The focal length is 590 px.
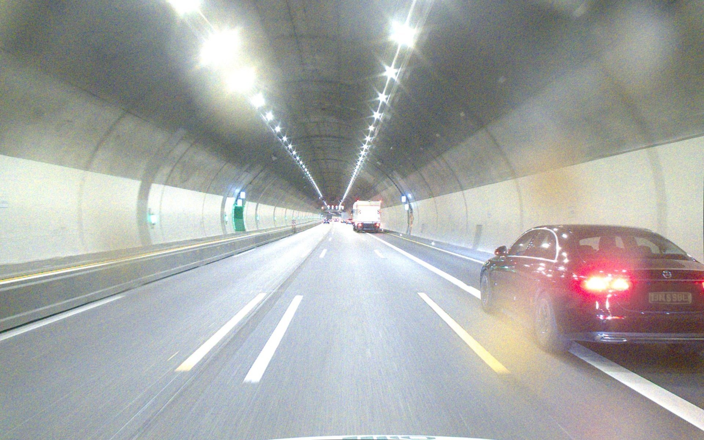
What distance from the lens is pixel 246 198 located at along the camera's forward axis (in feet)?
197

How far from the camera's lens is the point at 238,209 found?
196 ft

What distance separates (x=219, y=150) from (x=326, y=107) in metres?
7.49

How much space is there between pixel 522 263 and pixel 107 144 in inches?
763

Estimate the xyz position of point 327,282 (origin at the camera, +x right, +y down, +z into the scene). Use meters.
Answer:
(-0.70, 1.49, 13.92)

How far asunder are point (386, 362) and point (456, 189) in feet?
94.1

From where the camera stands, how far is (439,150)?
32.3 metres

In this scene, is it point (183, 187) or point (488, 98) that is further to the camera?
point (183, 187)

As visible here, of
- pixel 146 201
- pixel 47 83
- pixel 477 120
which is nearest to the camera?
pixel 47 83

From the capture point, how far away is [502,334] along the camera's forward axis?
8.05 metres

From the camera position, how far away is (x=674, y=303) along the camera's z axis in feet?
15.2

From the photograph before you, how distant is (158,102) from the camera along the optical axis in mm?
24146

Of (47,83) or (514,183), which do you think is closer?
(47,83)

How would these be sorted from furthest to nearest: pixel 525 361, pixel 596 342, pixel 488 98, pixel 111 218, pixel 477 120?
pixel 111 218
pixel 477 120
pixel 488 98
pixel 525 361
pixel 596 342

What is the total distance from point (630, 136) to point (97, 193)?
19.7 metres

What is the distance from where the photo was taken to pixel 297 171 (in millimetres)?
75636

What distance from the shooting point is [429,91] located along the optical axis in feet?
80.4

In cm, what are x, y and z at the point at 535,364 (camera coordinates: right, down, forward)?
(193, 153, 643)

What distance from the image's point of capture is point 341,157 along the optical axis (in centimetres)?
6571

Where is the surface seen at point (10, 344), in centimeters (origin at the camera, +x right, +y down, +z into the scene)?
(-399, 140, 681)

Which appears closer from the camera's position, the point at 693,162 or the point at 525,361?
the point at 525,361

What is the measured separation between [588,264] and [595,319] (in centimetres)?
71

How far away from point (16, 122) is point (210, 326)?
1226cm
